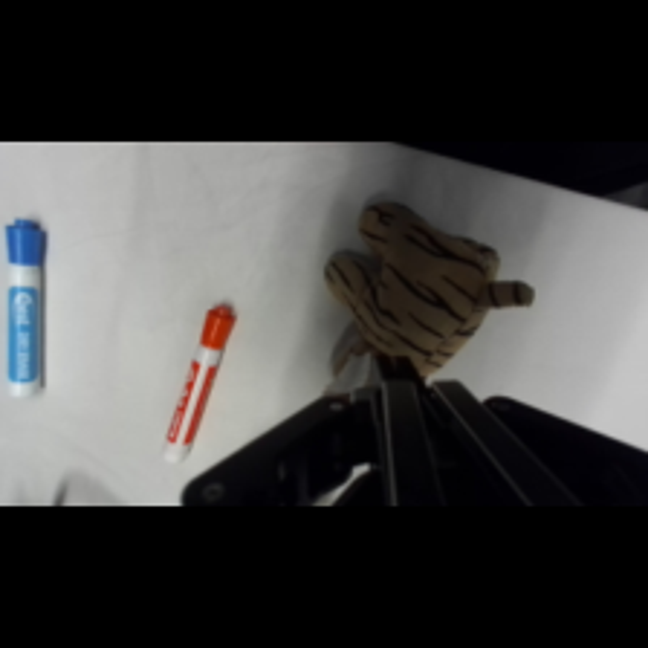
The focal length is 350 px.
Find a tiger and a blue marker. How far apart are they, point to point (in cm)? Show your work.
Tiger: at (415, 290), depth ≈ 19.3 cm
Blue marker: at (24, 305), depth ≈ 23.6 cm
Gap across the image ≈ 25.2 cm
Depth gap = 23.6 − 19.3 = 4.3 cm
Total distance = √(gap across the image² + depth gap²) = √(25.2² + 4.3²) = 25.6 cm
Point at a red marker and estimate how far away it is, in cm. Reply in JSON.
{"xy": [198, 380], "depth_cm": 24.1}
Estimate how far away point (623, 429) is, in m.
0.259
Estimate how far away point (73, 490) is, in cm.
28.1
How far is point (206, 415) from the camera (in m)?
0.264
